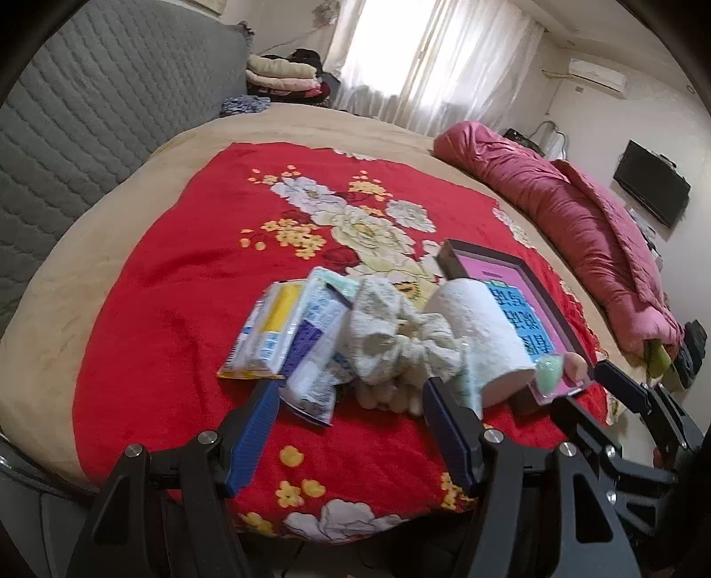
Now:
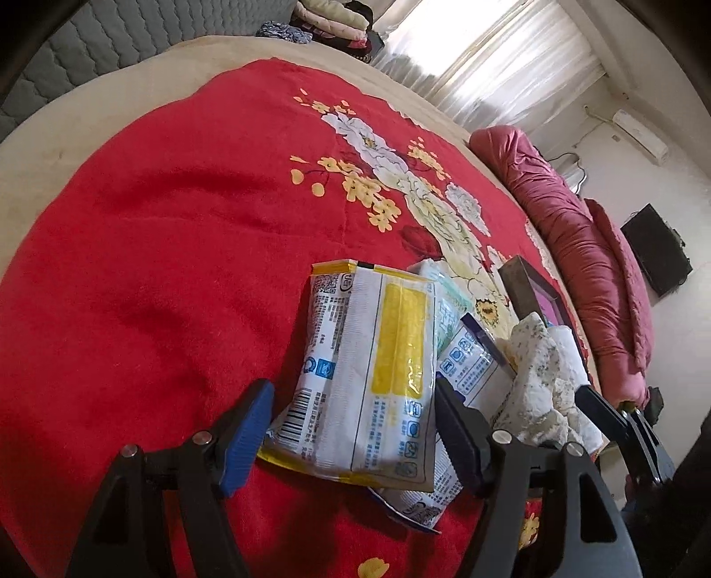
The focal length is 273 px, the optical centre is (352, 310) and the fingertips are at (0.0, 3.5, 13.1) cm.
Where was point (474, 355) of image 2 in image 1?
[330, 307]
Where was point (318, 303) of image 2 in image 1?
[254, 306]
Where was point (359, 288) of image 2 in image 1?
[270, 294]
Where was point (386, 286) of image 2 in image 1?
[281, 288]
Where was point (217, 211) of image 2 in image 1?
[201, 274]
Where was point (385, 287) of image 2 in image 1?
[280, 289]
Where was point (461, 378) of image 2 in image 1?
[320, 320]
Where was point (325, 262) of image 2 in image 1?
[260, 286]
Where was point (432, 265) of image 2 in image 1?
[320, 269]
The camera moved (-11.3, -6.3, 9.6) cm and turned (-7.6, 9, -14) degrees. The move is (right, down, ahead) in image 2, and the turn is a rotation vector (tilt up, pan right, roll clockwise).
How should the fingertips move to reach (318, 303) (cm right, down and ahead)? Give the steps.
Match in image 1: (254, 306)
Lens distortion: too large to triangulate
Depth: about 13.3 cm
Right of the camera = (x - centre x) * depth / focal length = (318 - 352) * 13.3 / 273 = -1.7 cm
Down from the camera = (y - centre y) * depth / focal length = (303 - 310) * 13.3 / 273 = -0.3 cm
Offset = (right, down, depth) - fingertips = (-1.7, -0.3, 13.3) - (0.0, 3.5, 13.1) = (-1.7, -3.8, 0.2) cm
Between the fingers? no
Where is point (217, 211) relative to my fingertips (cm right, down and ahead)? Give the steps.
Match in image 1: (201, 274)
Lens distortion: too large to triangulate
Depth: about 14.2 cm
Right of the camera: about -8.1 cm
Down from the camera: about -6.0 cm
Offset = (right, down, depth) - fingertips = (-8.1, -6.0, 14.2) - (0.0, 3.5, 13.1) = (-8.1, -9.5, 1.1) cm
Between the fingers? no
